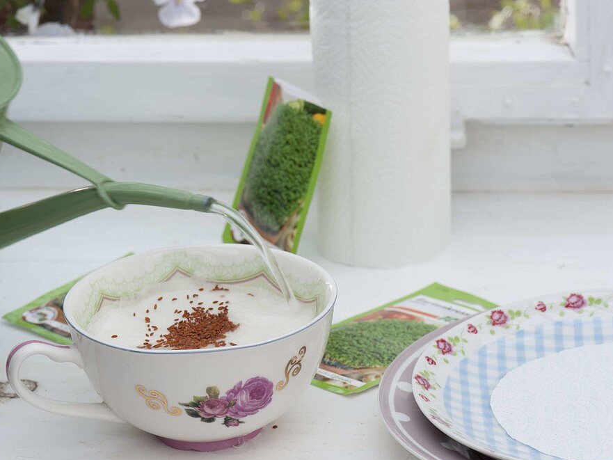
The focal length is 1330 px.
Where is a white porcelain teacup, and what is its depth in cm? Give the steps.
Position in the image: (188, 371)
Opposite edges: (9, 373), (328, 334)
Span in the image = sqrt((328 - 9)^2 + (373 - 334)^2) = 321 px
Real span: about 13.1 cm
Depth = focal length * real span / span in the image = 1330 * 13.1 / 321 = 54.3 cm
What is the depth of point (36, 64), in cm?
89.2
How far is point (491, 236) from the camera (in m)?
0.806
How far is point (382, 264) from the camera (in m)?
0.758
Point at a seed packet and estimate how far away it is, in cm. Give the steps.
Position in the image: (387, 335)
Opposite edges: (311, 382), (464, 291)
Span in the image = sqrt((464 - 311)^2 + (382 - 291)^2) = 178 px
Real span: about 8.9 cm
Depth = focal length * real span / span in the image = 1330 * 8.9 / 178 = 66.5 cm
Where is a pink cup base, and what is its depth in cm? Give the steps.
Position in the image: (209, 444)
Opposite edges: (156, 438), (257, 435)
Span in the image = sqrt((257 - 156)^2 + (438 - 435)^2) = 101 px
Real span: about 4.3 cm
Depth = focal length * real span / span in the image = 1330 * 4.3 / 101 = 56.6 cm
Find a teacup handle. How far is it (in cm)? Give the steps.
Position in the image: (46, 402)
Opposite edges: (11, 350), (123, 422)
Span in the image = sqrt((123 - 11)^2 + (422 - 350)^2) = 133 px
Real span: about 5.5 cm
Depth = focal length * real span / span in the image = 1330 * 5.5 / 133 = 55.0 cm
